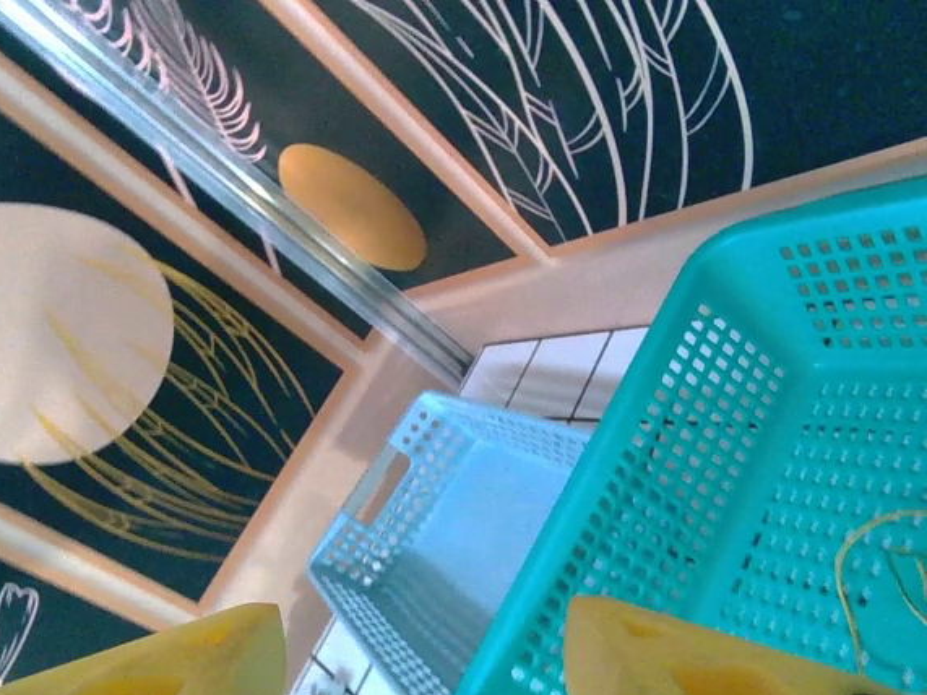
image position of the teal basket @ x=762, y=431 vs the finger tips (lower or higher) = Higher.
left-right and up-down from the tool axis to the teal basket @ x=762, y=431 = 22 cm right, 12 cm down.
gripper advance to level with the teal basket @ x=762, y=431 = 28 cm.
